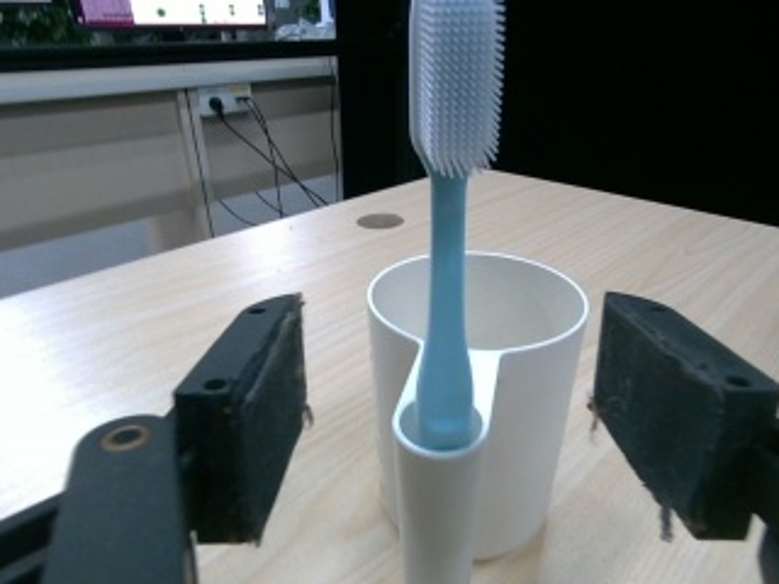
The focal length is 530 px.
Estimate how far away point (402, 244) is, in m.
0.466
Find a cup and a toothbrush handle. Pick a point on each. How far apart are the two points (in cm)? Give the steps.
Cup: at (466, 495), depth ~ 12.1 cm
Toothbrush handle: at (444, 373), depth ~ 10.7 cm
Gap in the image plane ~ 3.1 cm
Depth gap = 12.1 - 10.7 = 1.4 cm
Total distance = sqrt(gap in the image plane**2 + depth gap**2) = sqrt(3.1**2 + 1.4**2) = 3.4 cm
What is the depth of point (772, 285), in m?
0.398
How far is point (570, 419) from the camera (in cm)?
26.9
